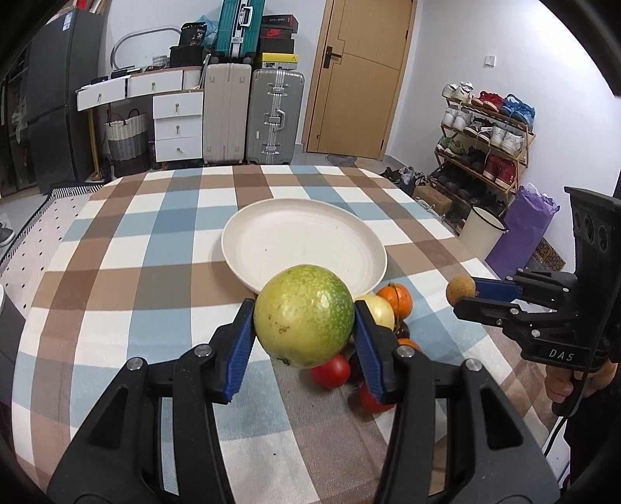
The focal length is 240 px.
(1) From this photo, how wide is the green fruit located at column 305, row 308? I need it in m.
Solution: ~0.045 m
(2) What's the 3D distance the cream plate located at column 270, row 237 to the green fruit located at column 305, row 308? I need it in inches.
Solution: ~9.0 in
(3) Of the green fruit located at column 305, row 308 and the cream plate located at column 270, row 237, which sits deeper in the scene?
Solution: the cream plate
